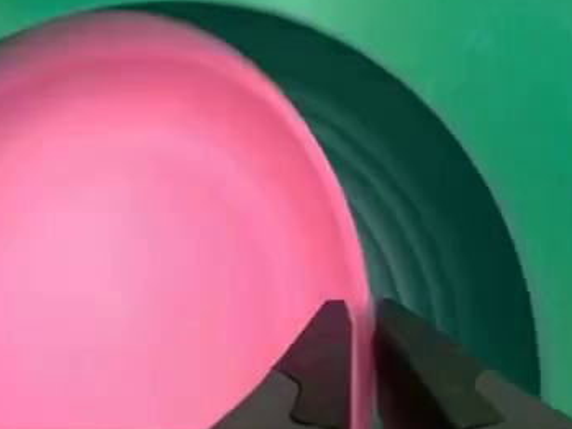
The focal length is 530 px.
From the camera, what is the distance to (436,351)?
79 millimetres

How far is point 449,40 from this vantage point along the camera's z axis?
23.0 cm

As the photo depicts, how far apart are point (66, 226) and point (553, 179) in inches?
6.68

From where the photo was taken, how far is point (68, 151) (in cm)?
16.6

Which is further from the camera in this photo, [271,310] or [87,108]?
[87,108]

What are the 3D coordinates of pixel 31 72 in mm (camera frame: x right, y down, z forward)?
(-77, -43, 168)

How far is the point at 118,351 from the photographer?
14.3 centimetres

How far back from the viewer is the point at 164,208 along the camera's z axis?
0.498 ft

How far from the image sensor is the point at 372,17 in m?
0.24

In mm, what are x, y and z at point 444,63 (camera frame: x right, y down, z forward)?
(67, -63, 224)

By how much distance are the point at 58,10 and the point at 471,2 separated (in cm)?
19.0

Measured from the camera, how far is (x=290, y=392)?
6.7cm

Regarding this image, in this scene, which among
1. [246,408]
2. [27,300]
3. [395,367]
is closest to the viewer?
[246,408]

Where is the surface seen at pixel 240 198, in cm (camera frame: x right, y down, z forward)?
(-1.2, -0.4, 14.7)

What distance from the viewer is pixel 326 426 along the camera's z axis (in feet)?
0.19

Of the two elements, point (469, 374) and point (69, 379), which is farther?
point (69, 379)

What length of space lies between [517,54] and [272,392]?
205 millimetres

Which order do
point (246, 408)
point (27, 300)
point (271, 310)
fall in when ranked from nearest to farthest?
point (246, 408)
point (271, 310)
point (27, 300)

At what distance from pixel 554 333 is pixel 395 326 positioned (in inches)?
4.33

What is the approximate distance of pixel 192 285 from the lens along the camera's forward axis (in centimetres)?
14.2

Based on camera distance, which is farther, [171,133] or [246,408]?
[171,133]

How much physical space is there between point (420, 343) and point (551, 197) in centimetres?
13.7

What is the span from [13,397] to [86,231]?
51mm
